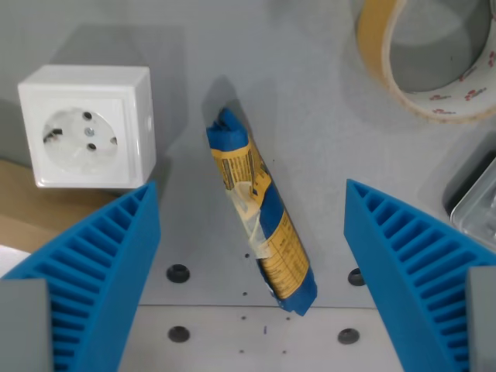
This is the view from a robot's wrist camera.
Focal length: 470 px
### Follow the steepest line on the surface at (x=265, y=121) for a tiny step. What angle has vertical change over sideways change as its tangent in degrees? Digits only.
0

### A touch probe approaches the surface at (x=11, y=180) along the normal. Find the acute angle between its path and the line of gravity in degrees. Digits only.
87

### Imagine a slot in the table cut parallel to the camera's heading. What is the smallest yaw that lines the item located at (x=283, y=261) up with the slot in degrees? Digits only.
20

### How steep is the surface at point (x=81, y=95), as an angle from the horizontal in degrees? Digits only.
14

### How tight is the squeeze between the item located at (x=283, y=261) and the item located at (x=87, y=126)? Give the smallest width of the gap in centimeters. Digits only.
3.3

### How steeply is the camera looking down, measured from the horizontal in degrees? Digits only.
64

